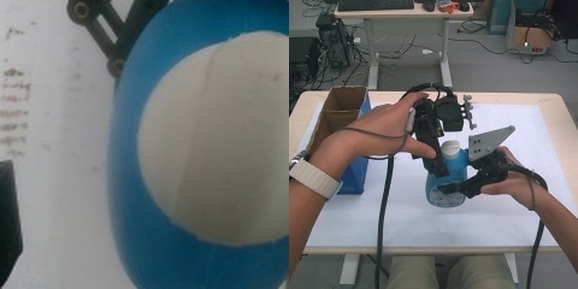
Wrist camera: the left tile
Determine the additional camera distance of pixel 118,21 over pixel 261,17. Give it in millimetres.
54

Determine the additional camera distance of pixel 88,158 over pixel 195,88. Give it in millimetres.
277

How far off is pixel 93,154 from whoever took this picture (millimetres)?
345

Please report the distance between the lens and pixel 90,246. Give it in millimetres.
346

